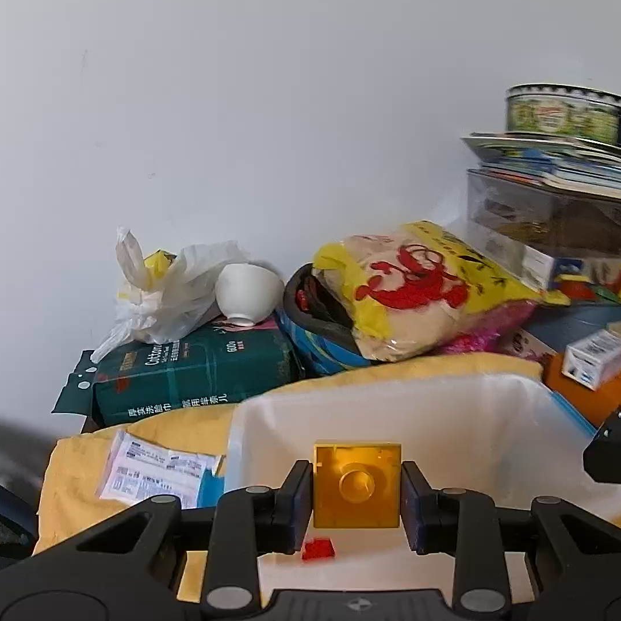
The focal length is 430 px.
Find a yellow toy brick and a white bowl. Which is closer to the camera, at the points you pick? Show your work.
Yellow toy brick: pixel (357, 483), depth: about 13.7 cm
White bowl: pixel (246, 291), depth: about 56.0 cm
Comparison: 13.7 < 56.0
Closer: yellow toy brick
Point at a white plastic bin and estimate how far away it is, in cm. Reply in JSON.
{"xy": [412, 403], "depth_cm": 37.7}
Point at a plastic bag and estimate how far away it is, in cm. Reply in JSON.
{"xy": [165, 288], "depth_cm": 48.7}
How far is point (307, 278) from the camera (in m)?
0.627
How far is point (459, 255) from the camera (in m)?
0.534
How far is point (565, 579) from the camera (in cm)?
6.1
